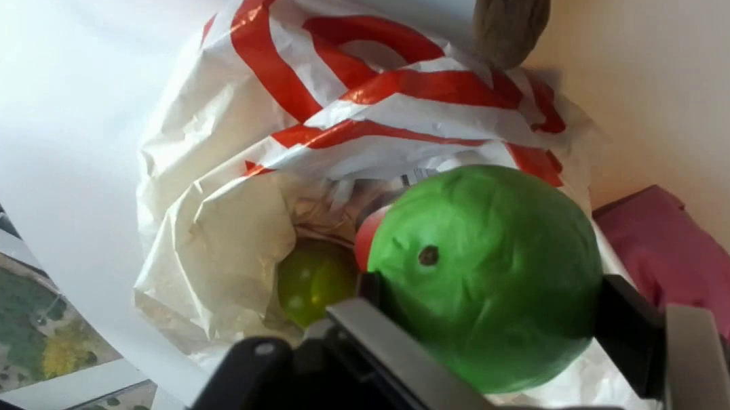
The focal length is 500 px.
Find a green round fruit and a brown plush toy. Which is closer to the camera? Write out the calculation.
Green round fruit: at (485, 258), depth ≈ 13.3 cm
Brown plush toy: at (512, 6), depth ≈ 25.8 cm
Compare the depths: 13.3 < 25.8
Closer: green round fruit
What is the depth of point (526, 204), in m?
0.141
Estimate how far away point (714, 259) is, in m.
0.343
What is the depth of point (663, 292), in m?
0.333
